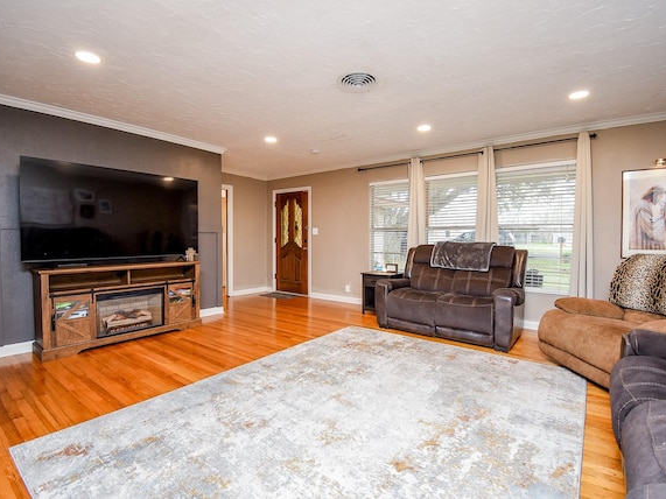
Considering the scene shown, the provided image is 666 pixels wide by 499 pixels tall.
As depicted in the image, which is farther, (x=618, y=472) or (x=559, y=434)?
(x=559, y=434)

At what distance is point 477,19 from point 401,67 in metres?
0.65

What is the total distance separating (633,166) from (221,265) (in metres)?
5.30

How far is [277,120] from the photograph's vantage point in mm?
3699

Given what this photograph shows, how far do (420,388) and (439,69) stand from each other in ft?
7.99

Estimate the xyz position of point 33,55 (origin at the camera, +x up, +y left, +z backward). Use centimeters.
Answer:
(139, 213, -242)

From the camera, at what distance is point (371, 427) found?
1930mm

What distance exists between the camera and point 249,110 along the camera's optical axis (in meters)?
3.40

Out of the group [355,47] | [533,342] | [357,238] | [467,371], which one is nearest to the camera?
[355,47]

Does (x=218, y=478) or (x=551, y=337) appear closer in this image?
(x=218, y=478)

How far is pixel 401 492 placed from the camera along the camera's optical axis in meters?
1.43

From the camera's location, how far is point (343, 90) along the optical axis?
292 cm

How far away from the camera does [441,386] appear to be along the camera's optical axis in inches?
96.8

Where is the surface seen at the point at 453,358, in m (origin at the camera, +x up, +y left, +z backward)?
(-1.01, -1.12, -3.04)

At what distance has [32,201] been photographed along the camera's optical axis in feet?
10.4

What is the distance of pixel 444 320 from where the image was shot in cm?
360

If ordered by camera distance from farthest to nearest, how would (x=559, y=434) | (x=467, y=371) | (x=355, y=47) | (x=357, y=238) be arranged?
1. (x=357, y=238)
2. (x=467, y=371)
3. (x=355, y=47)
4. (x=559, y=434)

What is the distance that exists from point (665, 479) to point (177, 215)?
4.52 meters

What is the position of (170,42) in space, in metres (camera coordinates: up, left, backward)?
(1.38, 1.08, -2.24)

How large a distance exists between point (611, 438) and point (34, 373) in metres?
4.17

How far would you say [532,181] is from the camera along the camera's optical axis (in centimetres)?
414

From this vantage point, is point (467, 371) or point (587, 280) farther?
point (587, 280)

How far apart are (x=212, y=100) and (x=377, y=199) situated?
10.4 feet
